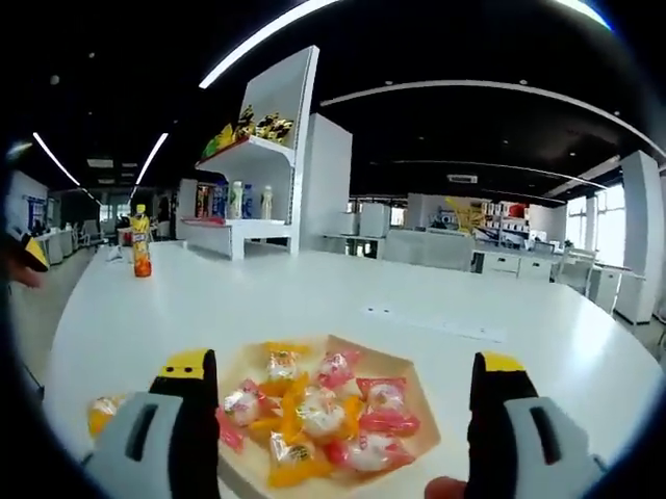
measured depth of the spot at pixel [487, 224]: 6.08 m
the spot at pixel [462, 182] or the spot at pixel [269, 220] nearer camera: the spot at pixel [269, 220]
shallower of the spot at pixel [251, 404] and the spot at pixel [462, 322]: the spot at pixel [251, 404]
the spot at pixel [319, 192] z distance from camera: 2.94 m
